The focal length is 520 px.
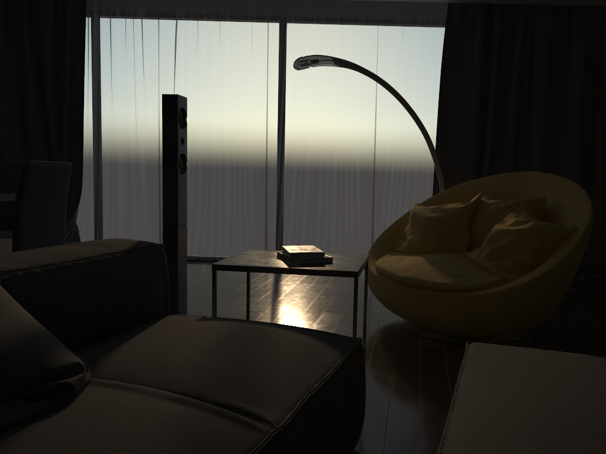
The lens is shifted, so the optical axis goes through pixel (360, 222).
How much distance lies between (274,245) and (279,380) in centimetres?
407

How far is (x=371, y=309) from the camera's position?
3672 mm

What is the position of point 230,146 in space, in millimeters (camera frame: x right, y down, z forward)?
(-1323, -771, 5311)

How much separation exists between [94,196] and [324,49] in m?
2.79

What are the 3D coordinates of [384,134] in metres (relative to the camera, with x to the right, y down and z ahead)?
(0.25, -0.89, 5.29)

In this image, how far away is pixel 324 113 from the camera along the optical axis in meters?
5.28

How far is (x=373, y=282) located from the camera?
3.32 m

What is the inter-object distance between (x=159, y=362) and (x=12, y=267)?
1.65 ft

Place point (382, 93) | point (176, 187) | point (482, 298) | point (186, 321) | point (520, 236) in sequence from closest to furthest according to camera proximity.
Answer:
point (186, 321) < point (176, 187) < point (482, 298) < point (520, 236) < point (382, 93)

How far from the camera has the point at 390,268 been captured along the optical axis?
125 inches

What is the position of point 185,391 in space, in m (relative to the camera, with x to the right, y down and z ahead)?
(-0.41, 0.40, 1.23)

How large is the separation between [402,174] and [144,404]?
436 centimetres

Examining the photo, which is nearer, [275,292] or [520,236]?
[520,236]

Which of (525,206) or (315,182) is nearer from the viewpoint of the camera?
(525,206)

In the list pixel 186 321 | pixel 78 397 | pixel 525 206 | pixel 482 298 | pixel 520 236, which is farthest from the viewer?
pixel 525 206

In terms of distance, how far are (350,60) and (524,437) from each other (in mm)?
4653

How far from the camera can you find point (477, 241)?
3369 millimetres

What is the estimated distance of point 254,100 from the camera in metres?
5.22

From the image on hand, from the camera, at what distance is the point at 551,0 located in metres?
4.50

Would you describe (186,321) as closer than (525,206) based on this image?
Yes

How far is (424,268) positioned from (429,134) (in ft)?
8.22

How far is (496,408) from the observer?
122 centimetres

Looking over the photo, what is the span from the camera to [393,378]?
95.9 inches
